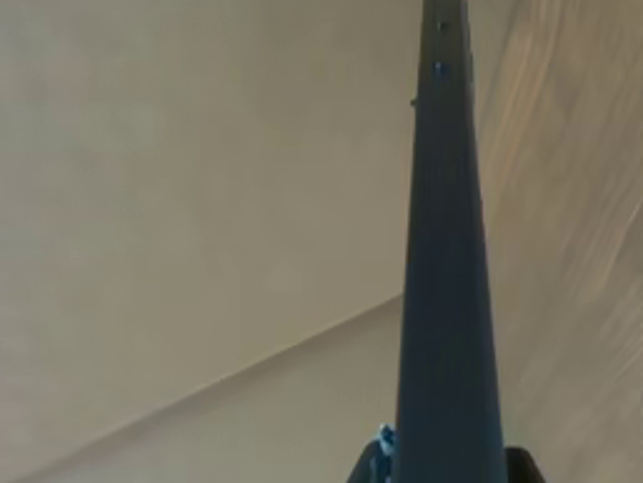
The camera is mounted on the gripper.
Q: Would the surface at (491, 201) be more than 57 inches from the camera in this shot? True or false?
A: false
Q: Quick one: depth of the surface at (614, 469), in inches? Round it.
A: Somewhere near 30 inches.
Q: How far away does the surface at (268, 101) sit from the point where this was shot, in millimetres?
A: About 546 millimetres from the camera.
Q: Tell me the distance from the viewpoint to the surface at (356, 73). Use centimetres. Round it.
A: The camera is 56 centimetres from the surface at (356, 73).
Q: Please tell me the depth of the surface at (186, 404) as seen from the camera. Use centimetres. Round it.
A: Somewhere near 98 centimetres.
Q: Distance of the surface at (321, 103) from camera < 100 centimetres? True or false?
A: true
